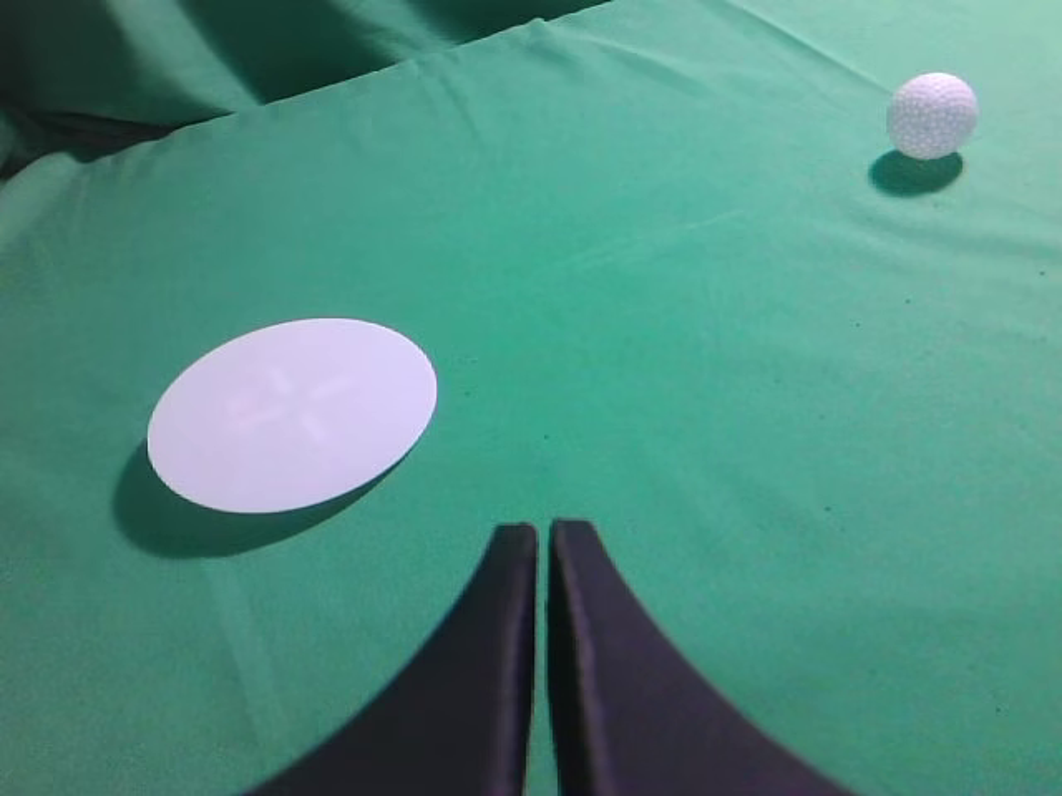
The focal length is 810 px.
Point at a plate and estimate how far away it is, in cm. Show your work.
Position in the image: (292, 415)
Edges: (152, 462), (433, 368)
Apparent size = sqrt((433 - 152)^2 + (462 - 368)^2) = 296 px
Physical size ≈ 11.7 cm
Distance from the camera = focal length * physical size / apparent size = 810 * 11.7 / 296 = 32.0 cm
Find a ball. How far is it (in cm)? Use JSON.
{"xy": [933, 115], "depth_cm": 38.2}
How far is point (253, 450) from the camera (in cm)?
32.7
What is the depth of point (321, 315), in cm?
40.8
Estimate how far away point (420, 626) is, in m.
0.26
